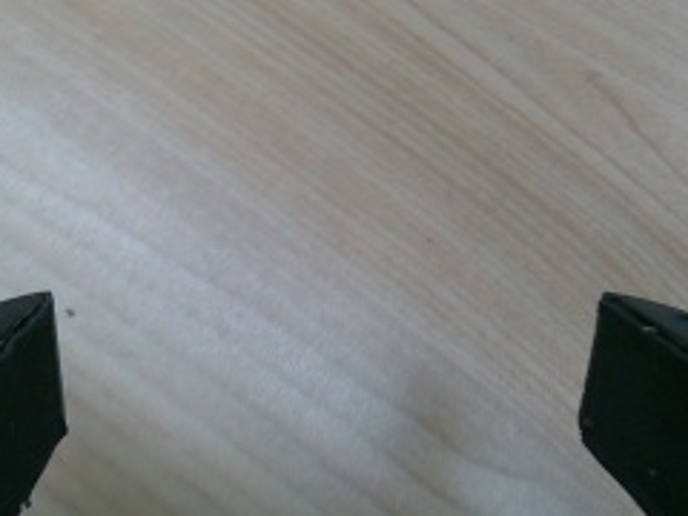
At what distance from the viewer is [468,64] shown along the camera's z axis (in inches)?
6.41

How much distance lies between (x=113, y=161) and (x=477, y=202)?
0.279 feet

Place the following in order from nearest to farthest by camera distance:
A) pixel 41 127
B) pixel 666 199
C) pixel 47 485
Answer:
pixel 47 485, pixel 41 127, pixel 666 199

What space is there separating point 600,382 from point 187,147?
98 mm

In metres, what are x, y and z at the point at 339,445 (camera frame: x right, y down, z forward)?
(-0.001, 0.039, 0.130)

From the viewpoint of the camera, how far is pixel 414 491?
0.130 m

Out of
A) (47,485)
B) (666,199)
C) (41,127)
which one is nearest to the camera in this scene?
(47,485)

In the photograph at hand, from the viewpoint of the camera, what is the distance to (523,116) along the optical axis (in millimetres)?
161

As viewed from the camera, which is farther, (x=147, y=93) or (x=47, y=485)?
(x=147, y=93)

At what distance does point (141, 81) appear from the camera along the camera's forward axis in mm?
145

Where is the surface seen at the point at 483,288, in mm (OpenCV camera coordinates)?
(31, 7, 146)

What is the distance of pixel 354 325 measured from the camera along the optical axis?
13.8cm

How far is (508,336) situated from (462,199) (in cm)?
3.4

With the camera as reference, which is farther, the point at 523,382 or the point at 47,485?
the point at 523,382

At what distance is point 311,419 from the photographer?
13.0cm

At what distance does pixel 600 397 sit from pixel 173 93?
0.110 metres

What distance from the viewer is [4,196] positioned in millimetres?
131

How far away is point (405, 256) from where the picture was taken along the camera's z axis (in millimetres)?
144

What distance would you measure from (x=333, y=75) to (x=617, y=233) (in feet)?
0.254

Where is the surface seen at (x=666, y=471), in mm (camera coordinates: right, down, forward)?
(39, 26, 81)

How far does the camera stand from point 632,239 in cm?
15.7
